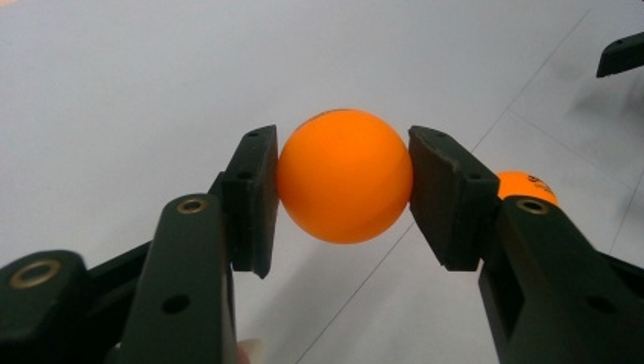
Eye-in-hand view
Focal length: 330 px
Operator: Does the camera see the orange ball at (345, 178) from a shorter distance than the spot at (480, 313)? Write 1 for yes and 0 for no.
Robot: 1
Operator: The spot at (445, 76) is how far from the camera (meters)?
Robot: 0.243m.
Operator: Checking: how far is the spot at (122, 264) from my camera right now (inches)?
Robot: 2.9in.
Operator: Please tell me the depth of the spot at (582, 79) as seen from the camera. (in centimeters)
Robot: 26.1cm.
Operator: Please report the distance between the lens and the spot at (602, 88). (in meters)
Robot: 0.258m.
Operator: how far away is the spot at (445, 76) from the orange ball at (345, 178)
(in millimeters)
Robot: 190mm.
